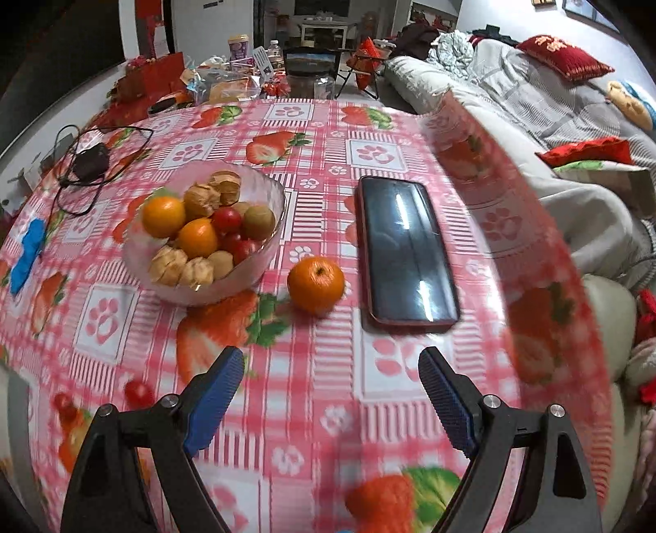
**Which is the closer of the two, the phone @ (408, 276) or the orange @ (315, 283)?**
the orange

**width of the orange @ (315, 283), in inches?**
1.4 inches

